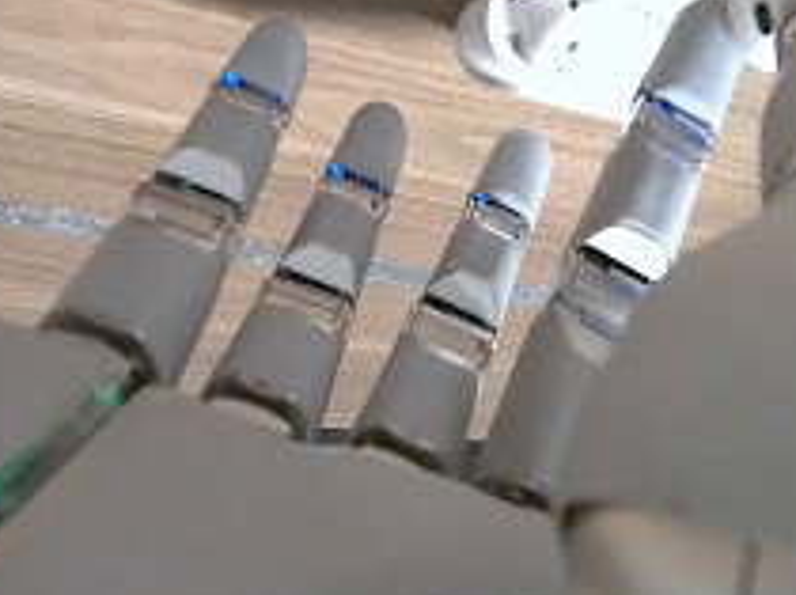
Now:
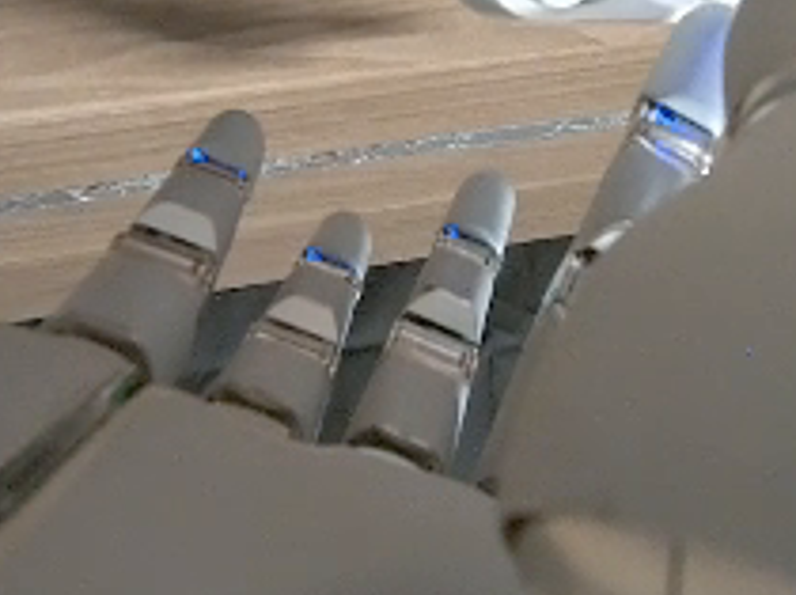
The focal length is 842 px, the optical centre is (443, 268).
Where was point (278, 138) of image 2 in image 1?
hidden
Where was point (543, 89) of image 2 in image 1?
hidden
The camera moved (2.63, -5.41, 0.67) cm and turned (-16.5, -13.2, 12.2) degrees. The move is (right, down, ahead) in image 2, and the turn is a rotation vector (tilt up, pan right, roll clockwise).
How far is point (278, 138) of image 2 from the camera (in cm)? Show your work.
Same point in image 1: hidden, so can't triangulate
Depth by eye: about 28.2 cm
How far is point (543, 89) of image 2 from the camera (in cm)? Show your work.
Same point in image 1: hidden, so can't triangulate
Depth by eye: about 28.1 cm
